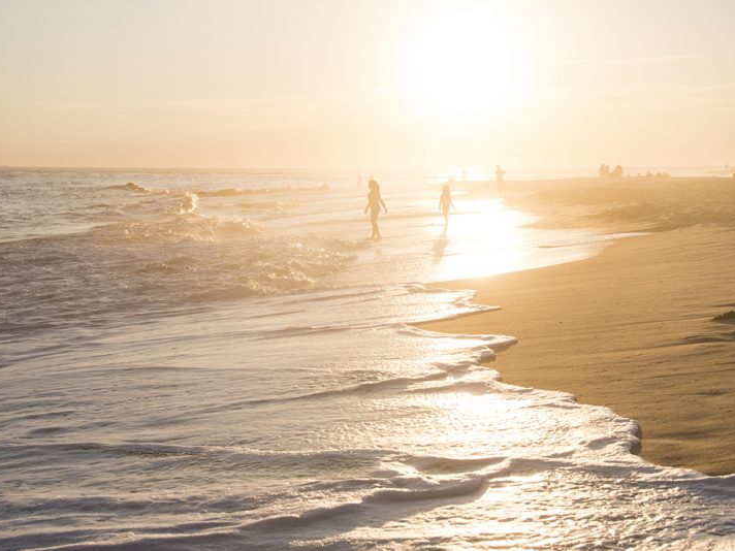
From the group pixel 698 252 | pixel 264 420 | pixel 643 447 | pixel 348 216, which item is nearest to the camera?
pixel 643 447

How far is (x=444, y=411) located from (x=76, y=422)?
2737mm

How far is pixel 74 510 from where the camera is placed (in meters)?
3.67

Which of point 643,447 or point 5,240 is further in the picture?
point 5,240

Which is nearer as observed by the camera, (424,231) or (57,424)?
(57,424)

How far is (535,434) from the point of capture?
4.32m

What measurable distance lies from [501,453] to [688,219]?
1588cm

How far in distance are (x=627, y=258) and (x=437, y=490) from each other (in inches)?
383

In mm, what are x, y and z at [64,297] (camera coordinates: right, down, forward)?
(-5292, 388, 12204)

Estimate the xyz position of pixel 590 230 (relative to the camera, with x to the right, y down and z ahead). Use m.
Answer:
(6.22, -1.25, 19.30)

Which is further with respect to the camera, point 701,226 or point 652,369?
point 701,226

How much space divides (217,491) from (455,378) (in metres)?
2.56

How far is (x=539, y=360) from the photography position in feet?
20.3

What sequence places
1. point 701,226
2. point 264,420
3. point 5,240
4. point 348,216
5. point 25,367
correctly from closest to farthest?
1. point 264,420
2. point 25,367
3. point 701,226
4. point 5,240
5. point 348,216

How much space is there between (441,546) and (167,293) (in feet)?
33.5

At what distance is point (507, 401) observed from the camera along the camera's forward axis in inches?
199

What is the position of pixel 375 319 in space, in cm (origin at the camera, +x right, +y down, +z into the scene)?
(10, 55, 869)

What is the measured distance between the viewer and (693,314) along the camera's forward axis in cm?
707

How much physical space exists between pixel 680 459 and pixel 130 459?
3.27 m

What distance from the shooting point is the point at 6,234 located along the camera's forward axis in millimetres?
24599

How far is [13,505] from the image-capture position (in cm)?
381

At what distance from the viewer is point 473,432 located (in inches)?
174

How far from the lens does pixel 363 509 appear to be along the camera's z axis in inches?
136
